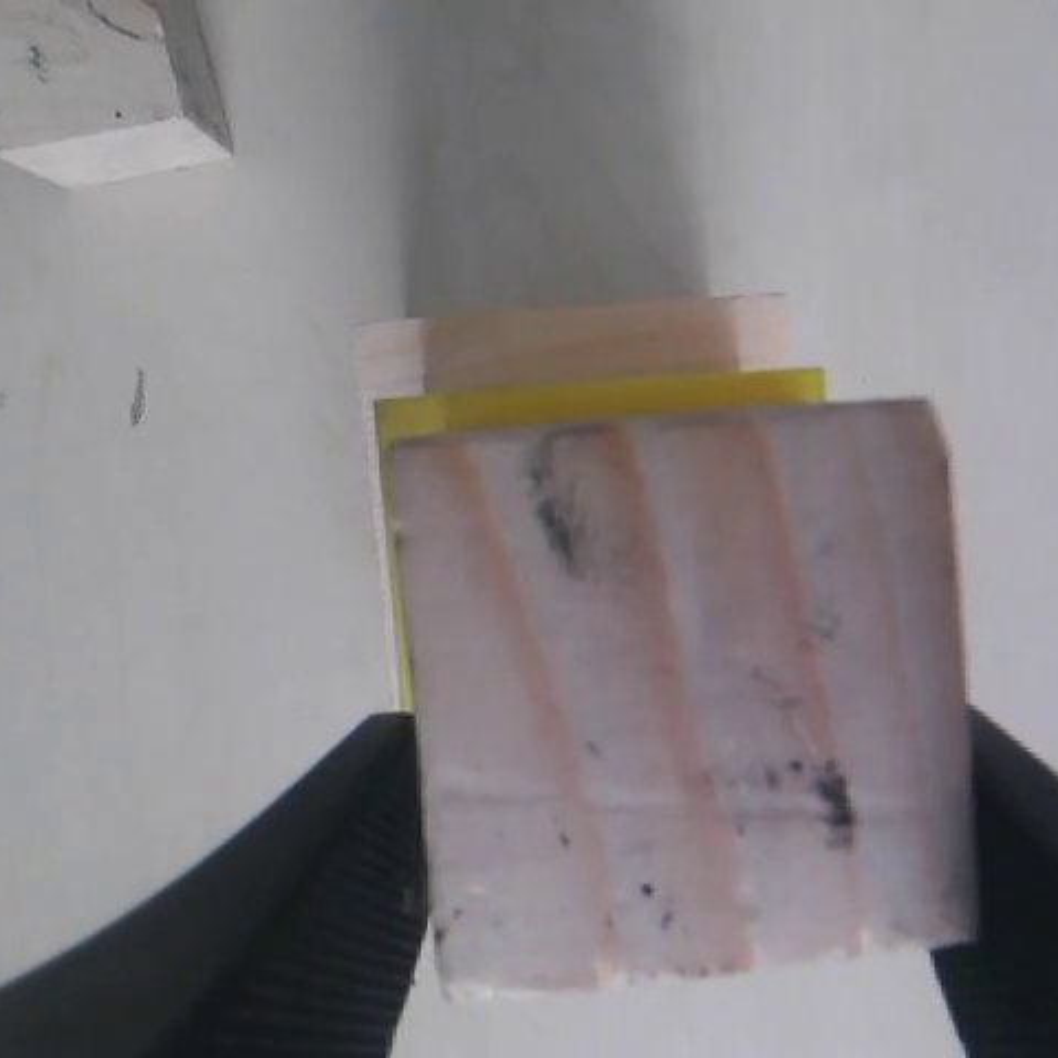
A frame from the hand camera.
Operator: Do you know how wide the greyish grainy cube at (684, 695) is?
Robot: 5.2 cm
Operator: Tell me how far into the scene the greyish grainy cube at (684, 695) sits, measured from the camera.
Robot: 10.2 cm
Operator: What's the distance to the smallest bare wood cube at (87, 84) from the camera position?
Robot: 24.1 cm
